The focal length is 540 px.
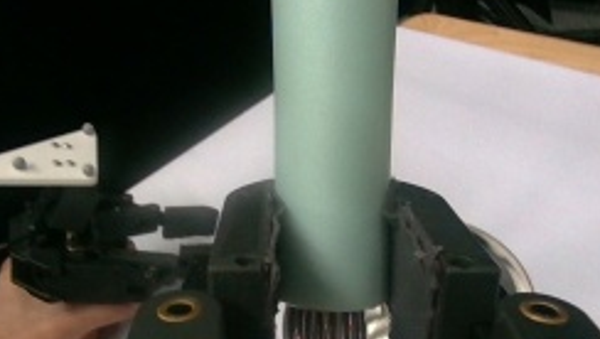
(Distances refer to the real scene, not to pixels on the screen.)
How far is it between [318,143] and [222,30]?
4.087 ft

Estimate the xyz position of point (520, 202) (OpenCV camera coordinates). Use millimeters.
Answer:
(144, 22, 356)

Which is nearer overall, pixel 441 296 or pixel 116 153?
pixel 441 296

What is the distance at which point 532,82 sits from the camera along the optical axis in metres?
0.45

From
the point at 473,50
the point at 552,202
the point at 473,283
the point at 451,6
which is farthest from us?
the point at 451,6

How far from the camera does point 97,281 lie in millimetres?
308

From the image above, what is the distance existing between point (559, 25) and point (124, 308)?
1589 millimetres

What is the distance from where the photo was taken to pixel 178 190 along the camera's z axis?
0.49 m

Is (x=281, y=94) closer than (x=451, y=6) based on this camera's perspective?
Yes

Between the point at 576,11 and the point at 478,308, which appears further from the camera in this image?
the point at 576,11

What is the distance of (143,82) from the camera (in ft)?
4.00

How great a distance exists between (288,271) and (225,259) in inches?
0.94

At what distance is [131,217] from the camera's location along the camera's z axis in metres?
0.37

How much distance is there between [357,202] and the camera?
0.10 meters

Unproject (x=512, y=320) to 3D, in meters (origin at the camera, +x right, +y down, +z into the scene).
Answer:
(0.028, 0.020, 0.070)

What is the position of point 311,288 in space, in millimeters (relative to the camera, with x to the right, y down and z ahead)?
(2, 22, 96)

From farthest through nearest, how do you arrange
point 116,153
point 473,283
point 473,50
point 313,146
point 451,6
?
point 451,6 → point 116,153 → point 473,50 → point 313,146 → point 473,283

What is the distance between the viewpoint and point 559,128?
39.6 centimetres

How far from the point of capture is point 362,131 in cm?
9.5

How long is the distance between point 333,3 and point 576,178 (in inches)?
12.60

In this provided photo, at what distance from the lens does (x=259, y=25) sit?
133.7 cm

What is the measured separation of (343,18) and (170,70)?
1.21 meters

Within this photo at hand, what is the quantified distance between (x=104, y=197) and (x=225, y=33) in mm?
989
